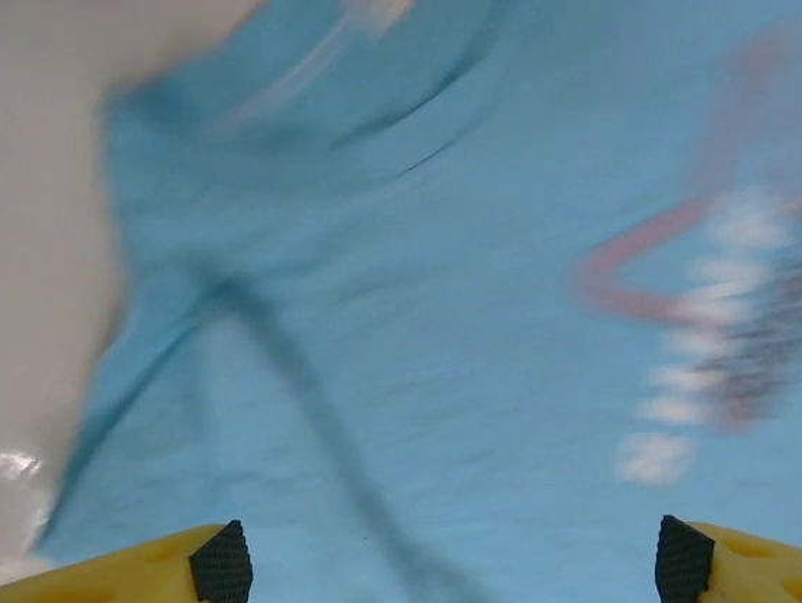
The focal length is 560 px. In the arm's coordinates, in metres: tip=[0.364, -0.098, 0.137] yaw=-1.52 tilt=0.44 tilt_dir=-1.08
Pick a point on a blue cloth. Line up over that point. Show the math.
Blue cloth: pixel (366, 363)
Spot straight below the gripper: (319, 359)
Offset right in the picture ≈ 0.017 m
Offset up in the picture ≈ -0.003 m
Picture right, in the arm's axes = (cos(yaw), sin(yaw)) = (cos(-1.52), sin(-1.52)) = (0.051, -0.999)
Picture up, in the arm's axes = (-sin(yaw), cos(yaw)) = (0.999, 0.051)
Move = offset right × picture right + offset up × picture up = 0.017 × (0.051, -0.999) + (-0.003) × (0.999, 0.051) = (-0.002, -0.017) m
Target = tip + move = (0.364, -0.098) + (-0.002, -0.017) = (0.362, -0.115) m
Length of the move = √((-0.002)² + (-0.017)²) = 0.017 m
Lined up before moving (within 0.02 m)? 0.017 < 0.02, so yes
